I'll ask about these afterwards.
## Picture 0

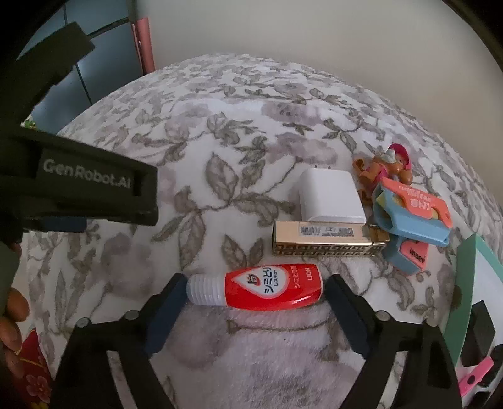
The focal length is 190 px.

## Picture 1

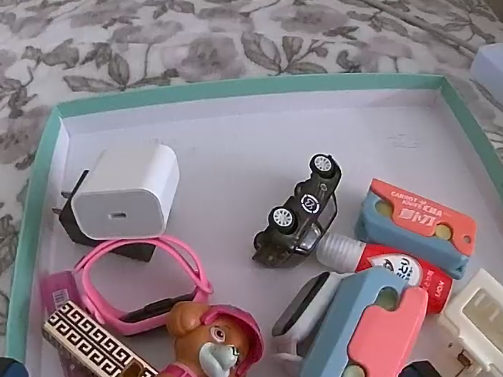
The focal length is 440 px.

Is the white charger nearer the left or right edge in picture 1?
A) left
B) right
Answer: A)
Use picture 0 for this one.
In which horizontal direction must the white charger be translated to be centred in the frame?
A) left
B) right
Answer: A)
